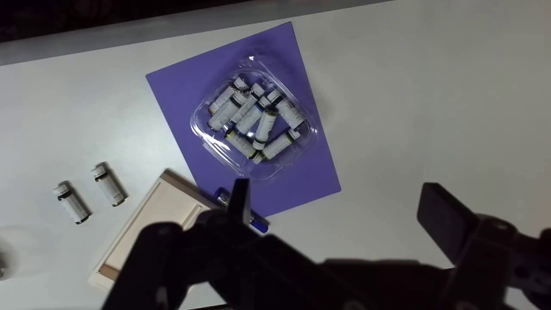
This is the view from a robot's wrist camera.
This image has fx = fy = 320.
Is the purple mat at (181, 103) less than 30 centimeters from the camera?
No.

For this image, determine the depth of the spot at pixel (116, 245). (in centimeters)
It's roughly 63.7 centimeters from the lens.

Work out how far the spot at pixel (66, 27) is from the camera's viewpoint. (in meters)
About 1.202 meters from the camera.

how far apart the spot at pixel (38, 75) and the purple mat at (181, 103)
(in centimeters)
I'd say 23.4 centimeters.

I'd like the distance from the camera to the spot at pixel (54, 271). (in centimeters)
It's 65.8 centimeters away.

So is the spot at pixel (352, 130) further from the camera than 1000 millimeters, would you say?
No.

